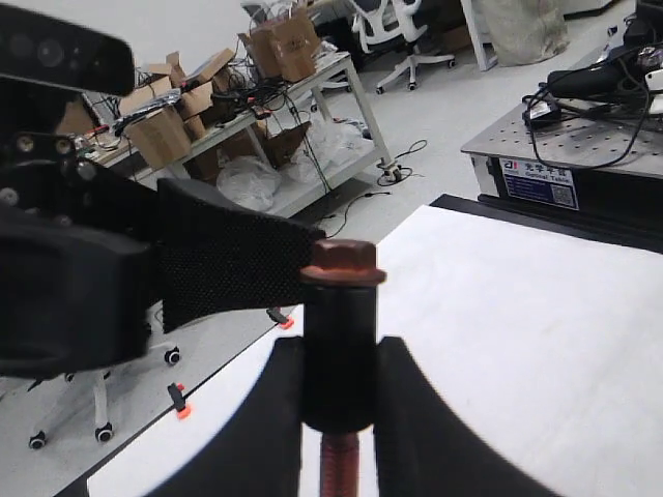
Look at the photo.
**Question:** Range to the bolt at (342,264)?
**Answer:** 112 mm from the camera.

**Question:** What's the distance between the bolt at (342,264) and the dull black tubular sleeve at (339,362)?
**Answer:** It's about 21 mm.

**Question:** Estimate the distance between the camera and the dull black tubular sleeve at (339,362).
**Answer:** Around 109 mm.

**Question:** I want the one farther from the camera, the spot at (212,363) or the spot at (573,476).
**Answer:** Looks like the spot at (212,363).

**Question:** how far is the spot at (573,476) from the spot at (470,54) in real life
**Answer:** Around 2934 mm.

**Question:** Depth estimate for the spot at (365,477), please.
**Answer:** Roughly 432 mm from the viewpoint.

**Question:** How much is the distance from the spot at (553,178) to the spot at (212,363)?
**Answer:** Close to 1282 mm.

